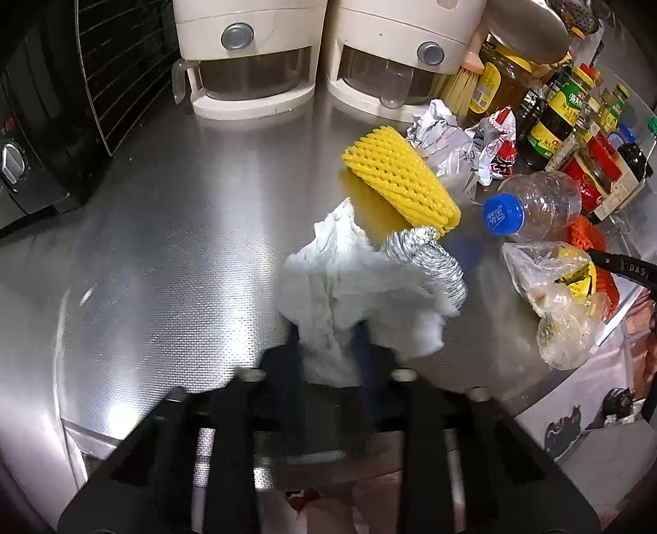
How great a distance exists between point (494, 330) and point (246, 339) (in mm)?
158

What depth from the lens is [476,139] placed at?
0.649 feet

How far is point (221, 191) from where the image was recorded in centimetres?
17.0

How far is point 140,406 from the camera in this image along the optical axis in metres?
0.096

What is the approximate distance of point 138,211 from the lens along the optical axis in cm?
15.4

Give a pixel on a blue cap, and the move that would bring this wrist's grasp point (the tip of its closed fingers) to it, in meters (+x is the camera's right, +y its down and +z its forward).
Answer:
[504, 215], offset (0.123, -0.069, 0.013)

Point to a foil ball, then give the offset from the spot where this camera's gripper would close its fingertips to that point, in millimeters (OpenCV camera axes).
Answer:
(427,255), offset (50, -40, -11)

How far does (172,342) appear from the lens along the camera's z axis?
118mm

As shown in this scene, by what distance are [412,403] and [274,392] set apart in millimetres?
45

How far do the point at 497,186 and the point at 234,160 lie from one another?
26.3cm

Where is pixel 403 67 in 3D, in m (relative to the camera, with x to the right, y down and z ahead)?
(0.074, -0.196, 0.186)

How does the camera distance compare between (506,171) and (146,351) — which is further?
(506,171)

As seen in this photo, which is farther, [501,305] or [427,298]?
[501,305]

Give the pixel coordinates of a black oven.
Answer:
(37, 123)

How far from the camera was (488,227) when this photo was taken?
6.28 inches

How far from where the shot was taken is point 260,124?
0.216 meters

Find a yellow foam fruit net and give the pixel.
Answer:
[403, 181]

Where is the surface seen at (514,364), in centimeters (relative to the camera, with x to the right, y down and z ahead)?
(13.0, 7.0, 13.2)

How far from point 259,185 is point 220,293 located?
0.284 feet

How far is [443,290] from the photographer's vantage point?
0.119 meters

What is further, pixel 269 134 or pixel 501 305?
pixel 269 134

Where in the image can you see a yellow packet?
(582, 285)

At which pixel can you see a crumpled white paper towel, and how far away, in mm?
[349, 288], 117 mm
